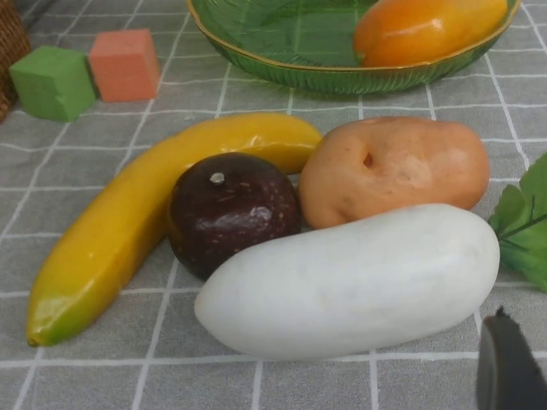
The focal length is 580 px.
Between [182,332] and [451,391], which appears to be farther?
[182,332]

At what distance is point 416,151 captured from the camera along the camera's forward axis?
257mm

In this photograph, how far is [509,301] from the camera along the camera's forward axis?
25.9cm

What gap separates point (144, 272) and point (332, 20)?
301 millimetres

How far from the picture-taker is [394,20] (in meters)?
0.378

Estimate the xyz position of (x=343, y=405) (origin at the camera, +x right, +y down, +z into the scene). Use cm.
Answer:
(2.8, 8.1, 23.1)

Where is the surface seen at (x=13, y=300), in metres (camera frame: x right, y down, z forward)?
(-0.124, 0.046, 0.294)

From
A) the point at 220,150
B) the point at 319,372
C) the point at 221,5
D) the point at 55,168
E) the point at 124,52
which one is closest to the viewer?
the point at 319,372

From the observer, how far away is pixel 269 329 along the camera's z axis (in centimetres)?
21.7

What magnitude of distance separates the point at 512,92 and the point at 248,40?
213 mm

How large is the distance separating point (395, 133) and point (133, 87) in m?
0.224

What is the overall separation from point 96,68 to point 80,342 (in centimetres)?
21.0

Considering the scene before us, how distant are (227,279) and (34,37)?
1.242ft

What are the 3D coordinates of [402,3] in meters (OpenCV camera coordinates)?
(0.086, -0.135, 0.385)

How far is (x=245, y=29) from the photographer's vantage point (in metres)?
0.491

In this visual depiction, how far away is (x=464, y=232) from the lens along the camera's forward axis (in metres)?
0.225

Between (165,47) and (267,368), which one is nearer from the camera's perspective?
(267,368)

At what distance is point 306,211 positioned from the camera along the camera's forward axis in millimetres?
275

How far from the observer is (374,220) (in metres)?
0.235

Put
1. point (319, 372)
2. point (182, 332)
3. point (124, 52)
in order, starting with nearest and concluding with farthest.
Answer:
point (319, 372) → point (182, 332) → point (124, 52)

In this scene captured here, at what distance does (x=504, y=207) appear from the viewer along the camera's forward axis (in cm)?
25.8

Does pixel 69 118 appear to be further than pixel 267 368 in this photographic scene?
Yes

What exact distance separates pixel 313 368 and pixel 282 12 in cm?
36.3
